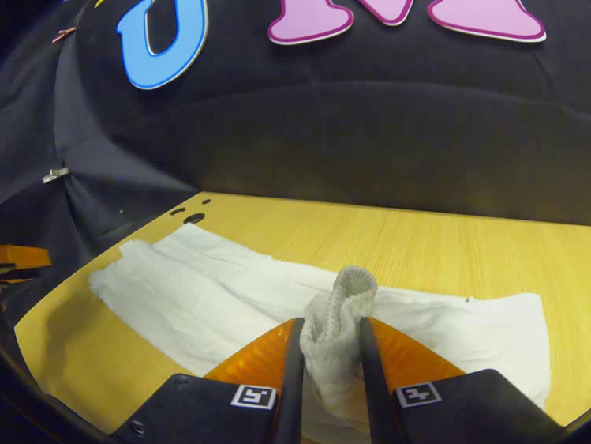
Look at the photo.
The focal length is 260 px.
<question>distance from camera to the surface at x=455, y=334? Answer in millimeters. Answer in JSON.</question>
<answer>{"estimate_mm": 169}</answer>
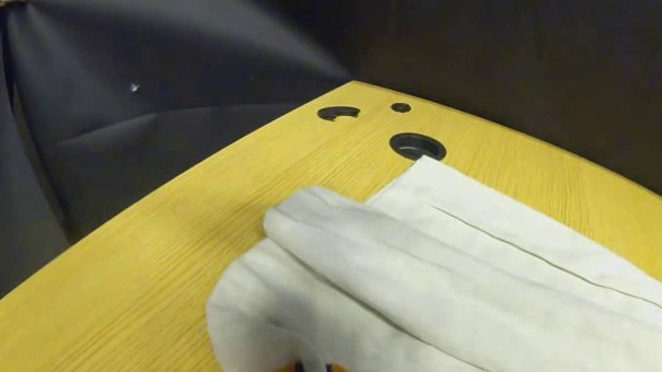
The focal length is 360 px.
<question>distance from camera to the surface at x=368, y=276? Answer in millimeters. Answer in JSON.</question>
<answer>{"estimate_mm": 169}</answer>
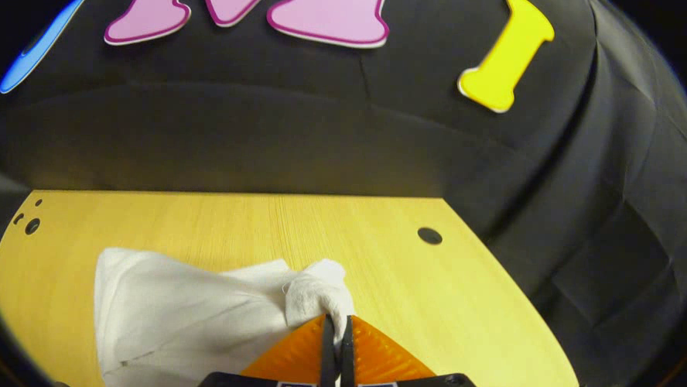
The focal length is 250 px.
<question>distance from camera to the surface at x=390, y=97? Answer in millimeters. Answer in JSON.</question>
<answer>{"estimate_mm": 320}</answer>
